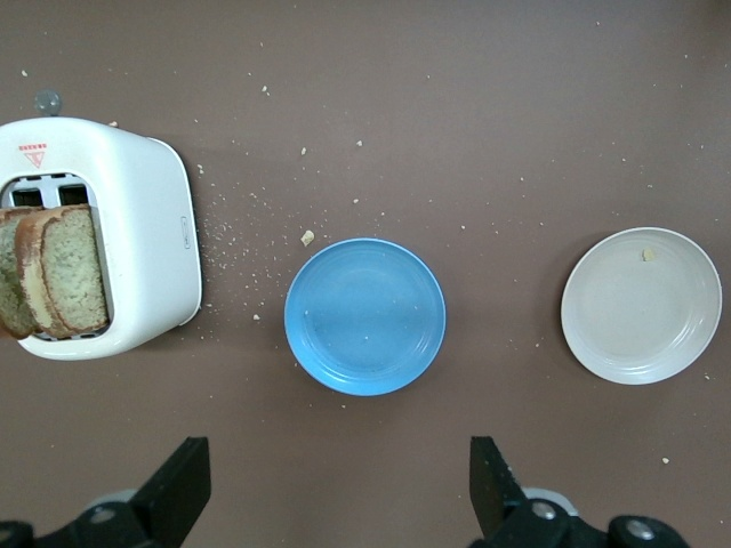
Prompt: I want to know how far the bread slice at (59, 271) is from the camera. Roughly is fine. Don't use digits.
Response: fourteen inches

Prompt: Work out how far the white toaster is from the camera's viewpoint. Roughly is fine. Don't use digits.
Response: fifteen inches

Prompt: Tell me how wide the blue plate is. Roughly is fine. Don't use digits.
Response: eight inches

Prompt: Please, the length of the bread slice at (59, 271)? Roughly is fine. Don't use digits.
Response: four inches

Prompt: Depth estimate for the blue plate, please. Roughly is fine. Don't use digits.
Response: twenty-two inches

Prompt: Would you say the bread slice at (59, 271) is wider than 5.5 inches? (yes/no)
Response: no

